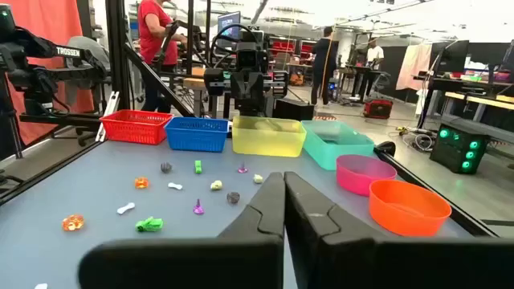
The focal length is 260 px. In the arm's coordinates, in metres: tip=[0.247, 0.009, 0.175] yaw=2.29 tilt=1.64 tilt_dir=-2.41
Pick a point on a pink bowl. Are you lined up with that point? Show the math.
Pink bowl: at (356, 175)
Spot straight below the gripper: below the image
Error right in the image ≈ 0.191 m
Error up in the image ≈ 0.354 m
Image right, in the arm's axes = (cos(yaw), sin(yaw)) = (cos(2.29), sin(2.29)) = (-0.659, 0.752)
Image up, in the arm's axes = (-sin(yaw), cos(yaw)) = (-0.752, -0.659)
Move = error right × image right + error up × image up = 0.191 × (-0.659, 0.752) + 0.354 × (-0.752, -0.659) = (-0.392, -0.090) m
Goal = tip + move = (0.247, 0.009) + (-0.392, -0.090) = (-0.145, -0.081) m
Length of the move = √((-0.392)² + (-0.090)²) = 0.402 m
Lined up (within 0.02 m)? 0.402 ≥ 0.02, so no
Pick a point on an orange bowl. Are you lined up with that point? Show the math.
Orange bowl: at (418, 203)
Spot straight below the gripper: below the image
Error right in the image ≈ 0.288 m
Error up in the image ≈ 0.303 m
Image right, in the arm's axes = (cos(yaw), sin(yaw)) = (cos(2.29), sin(2.29)) = (-0.659, 0.752)
Image up, in the arm's axes = (-sin(yaw), cos(yaw)) = (-0.752, -0.659)
Move = error right × image right + error up × image up = 0.288 × (-0.659, 0.752) + 0.303 × (-0.752, -0.659) = (-0.418, 0.017) m
Goal = tip + move = (0.247, 0.009) + (-0.418, 0.017) = (-0.171, 0.026) m
Length of the move = √((-0.418)² + 0.017²) = 0.418 m
Lined up (within 0.02 m)? 0.418 ≥ 0.02, so no
